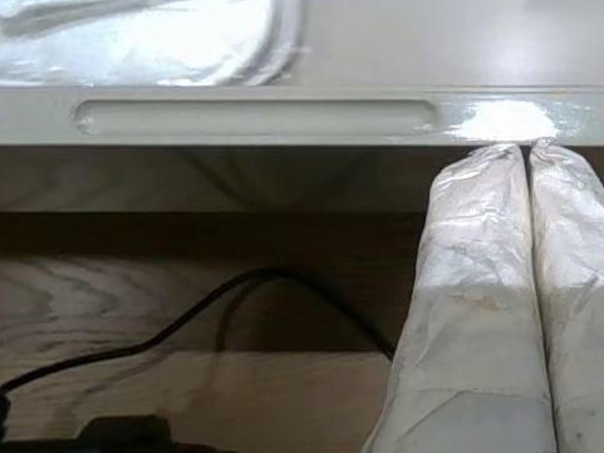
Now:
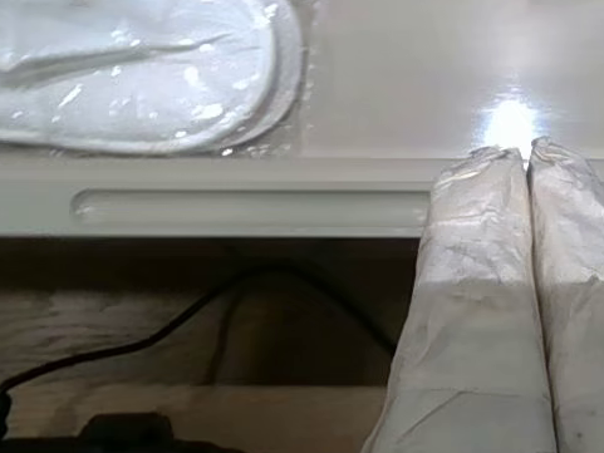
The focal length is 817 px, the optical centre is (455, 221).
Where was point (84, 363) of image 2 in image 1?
[74, 359]
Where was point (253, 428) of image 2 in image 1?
[243, 427]
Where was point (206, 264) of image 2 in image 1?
[200, 260]
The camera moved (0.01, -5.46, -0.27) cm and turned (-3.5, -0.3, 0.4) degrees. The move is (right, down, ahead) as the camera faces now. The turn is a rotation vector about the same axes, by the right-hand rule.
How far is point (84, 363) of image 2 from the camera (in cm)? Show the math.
Same point in image 1: (74, 359)
Lens distortion: small
Corrected for the turn = (74, 359) rotated by (3.5, 0.3, -0.4) degrees = (83, 310)
Shift in y = 310 − 363 = -53 px
Pixels from centre = 310 − 221 = 89 px
Depth = (focal length × move down − pixels from centre × move ahead) / shift = (817 × (-5.46) − 89 × (-0.27)) / (-53) = (-4460.82 − (-24.03)) / (-53) = -4436.79 / (-53) = 83.7 cm
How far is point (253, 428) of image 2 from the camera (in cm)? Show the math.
Same point in image 1: (243, 427)
Lens distortion: small
Corrected for the turn = (243, 427) rotated by (3.5, 0.3, -0.4) degrees = (252, 376)
Shift in y = 376 − 428 = -52 px
Pixels from centre = 376 − 221 = 155 px
Depth = (focal length × move down − pixels from centre × move ahead) / shift = (817 × (-5.46) − 155 × (-0.27)) / (-52) = (-4460.82 − (-41.85)) / (-52) = -4418.97 / (-52) = 85.0 cm
